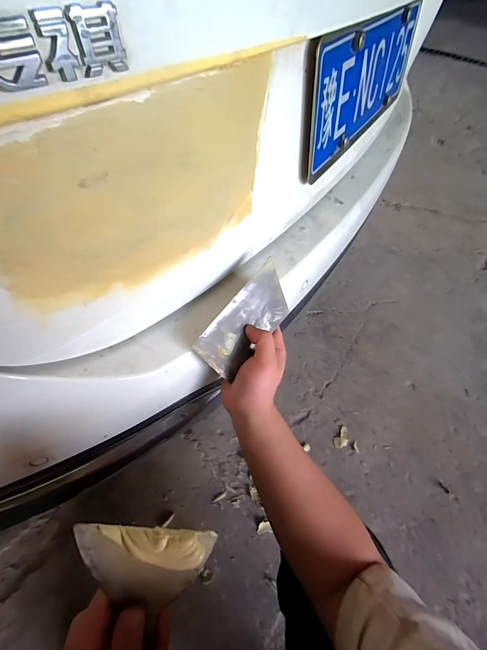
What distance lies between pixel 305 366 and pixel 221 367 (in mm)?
860

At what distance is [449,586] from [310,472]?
2.537 ft

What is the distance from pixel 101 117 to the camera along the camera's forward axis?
169 mm

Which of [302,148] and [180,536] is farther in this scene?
[302,148]

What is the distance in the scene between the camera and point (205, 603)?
733 millimetres

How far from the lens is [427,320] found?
126.8cm

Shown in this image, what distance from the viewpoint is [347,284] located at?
5.429 feet

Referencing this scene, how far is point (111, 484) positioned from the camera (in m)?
0.91

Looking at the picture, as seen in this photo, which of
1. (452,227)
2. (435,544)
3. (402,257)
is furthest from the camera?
(452,227)

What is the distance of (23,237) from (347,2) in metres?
0.32

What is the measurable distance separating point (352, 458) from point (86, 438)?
85.9cm

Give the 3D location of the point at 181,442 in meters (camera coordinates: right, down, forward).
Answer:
(-0.196, 0.370, 0.970)

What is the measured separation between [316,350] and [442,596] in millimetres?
759

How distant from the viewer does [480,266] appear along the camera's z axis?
1533 millimetres

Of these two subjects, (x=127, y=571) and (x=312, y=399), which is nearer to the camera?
(x=127, y=571)

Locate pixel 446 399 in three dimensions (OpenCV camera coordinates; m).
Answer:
(0.724, 0.264, 1.096)

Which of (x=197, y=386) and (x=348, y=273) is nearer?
(x=197, y=386)

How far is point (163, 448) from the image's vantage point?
3.182 feet

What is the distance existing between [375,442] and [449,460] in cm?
22.5

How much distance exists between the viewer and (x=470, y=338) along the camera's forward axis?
4.266ft

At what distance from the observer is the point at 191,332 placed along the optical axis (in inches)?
14.60

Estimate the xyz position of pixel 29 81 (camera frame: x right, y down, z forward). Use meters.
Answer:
(-0.098, -0.112, 0.141)

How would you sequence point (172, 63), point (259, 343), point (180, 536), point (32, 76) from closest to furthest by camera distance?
point (32, 76), point (172, 63), point (180, 536), point (259, 343)
